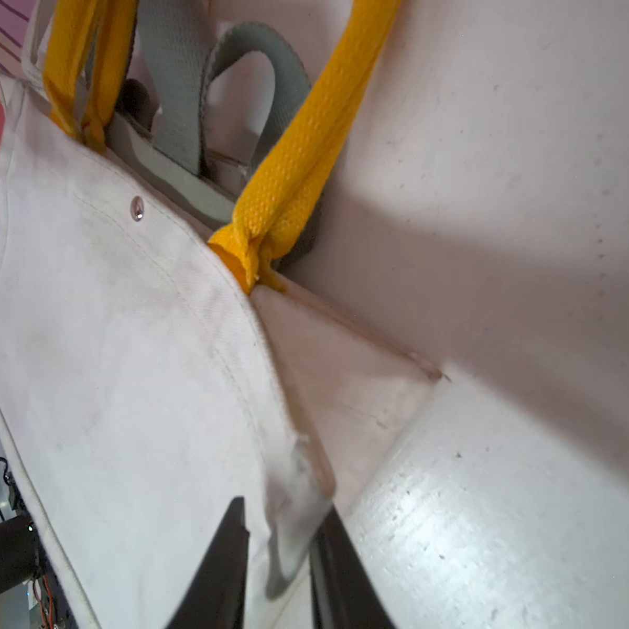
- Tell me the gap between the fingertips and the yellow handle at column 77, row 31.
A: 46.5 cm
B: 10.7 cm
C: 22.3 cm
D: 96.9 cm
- C
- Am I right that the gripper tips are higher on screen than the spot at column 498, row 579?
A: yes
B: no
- A
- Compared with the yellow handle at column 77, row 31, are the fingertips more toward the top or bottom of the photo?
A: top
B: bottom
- B
